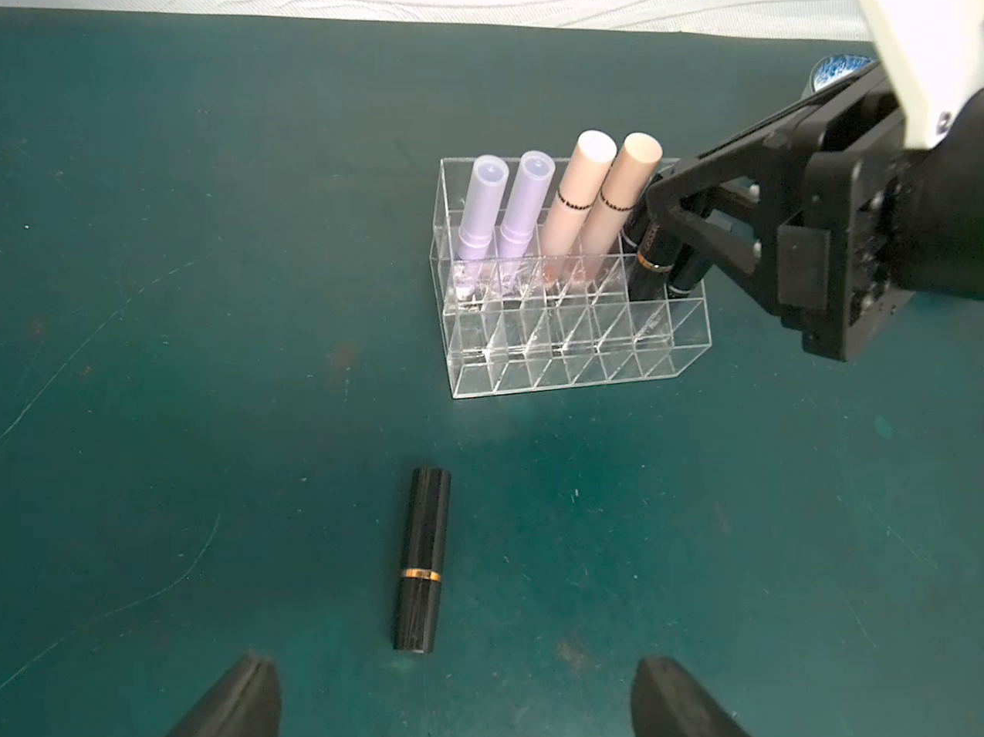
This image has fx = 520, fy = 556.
hand lateral shift for the loose lipstick ... left: 1.5 cm
left/right shift for the organizer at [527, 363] ... right: 4.1 cm
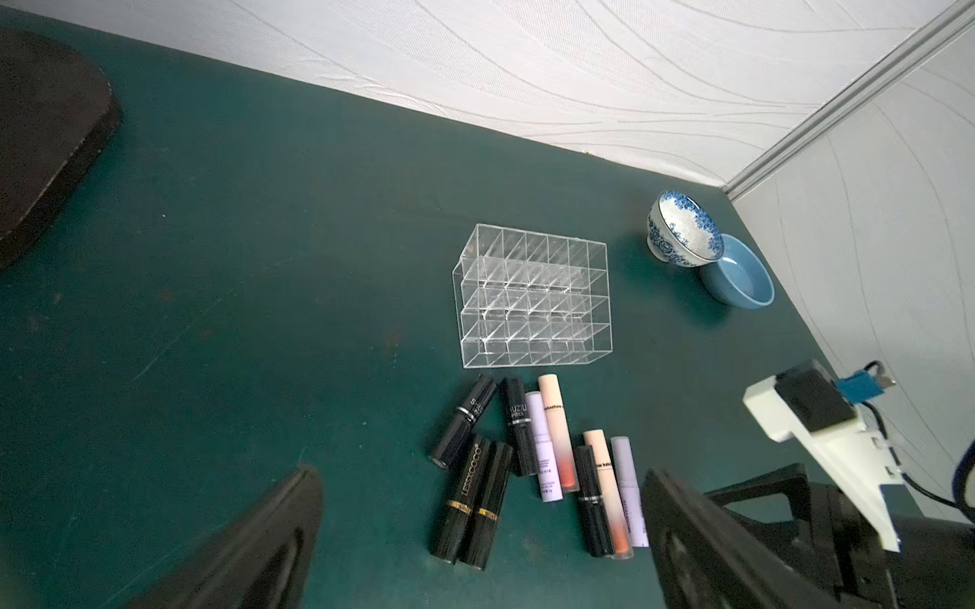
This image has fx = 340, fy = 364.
hand lateral shift for the lipsticks ... right: 4.9 cm
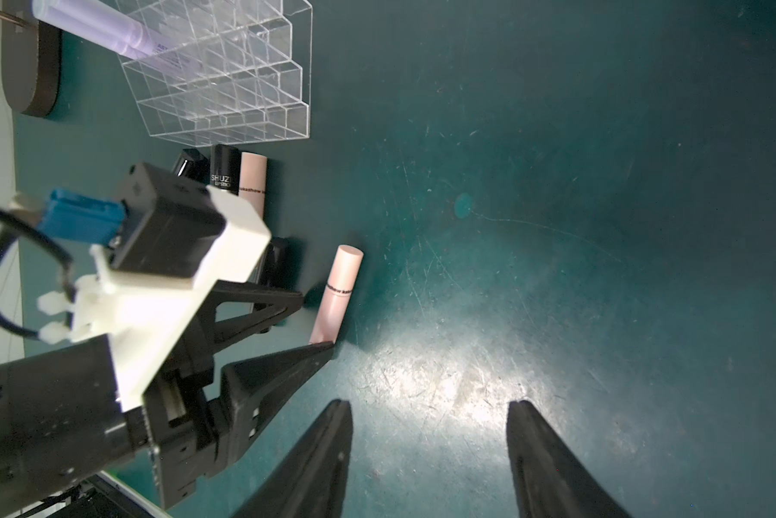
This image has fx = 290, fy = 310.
hand lateral shift for the black lipstick at [224, 173] ... left: 17.4 cm
